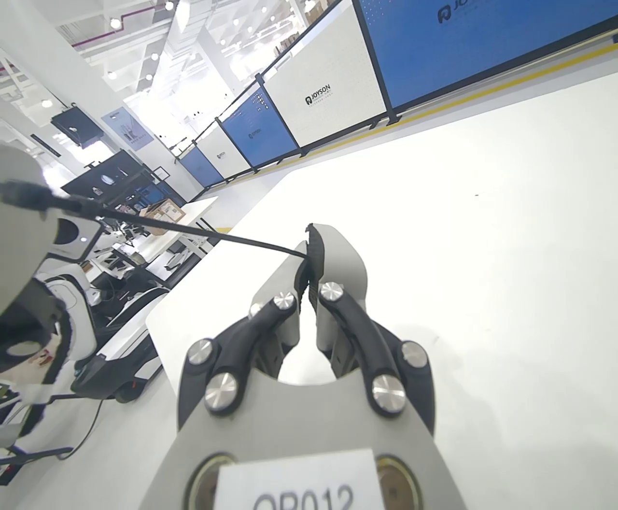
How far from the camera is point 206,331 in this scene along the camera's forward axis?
0.34m

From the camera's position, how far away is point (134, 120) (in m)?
3.49

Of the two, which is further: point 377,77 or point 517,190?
point 377,77

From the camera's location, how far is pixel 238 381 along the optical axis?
0.198ft

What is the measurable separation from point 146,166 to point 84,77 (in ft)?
4.37

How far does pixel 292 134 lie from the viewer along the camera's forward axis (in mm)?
2752

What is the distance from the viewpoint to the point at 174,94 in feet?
14.89

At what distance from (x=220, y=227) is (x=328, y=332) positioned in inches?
118.46

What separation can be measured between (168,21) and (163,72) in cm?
83.7

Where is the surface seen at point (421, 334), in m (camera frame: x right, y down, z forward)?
(0.090, 0.073, 0.178)

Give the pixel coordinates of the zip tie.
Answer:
[192, 230]

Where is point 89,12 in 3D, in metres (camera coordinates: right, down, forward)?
(-3.292, -3.423, 3.046)

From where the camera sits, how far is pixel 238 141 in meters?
3.26

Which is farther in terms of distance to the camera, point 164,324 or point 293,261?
point 164,324

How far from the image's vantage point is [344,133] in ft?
8.04

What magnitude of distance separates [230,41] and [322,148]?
358.5 centimetres

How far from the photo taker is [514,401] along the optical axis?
0.13 m

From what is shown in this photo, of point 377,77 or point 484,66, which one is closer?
point 484,66
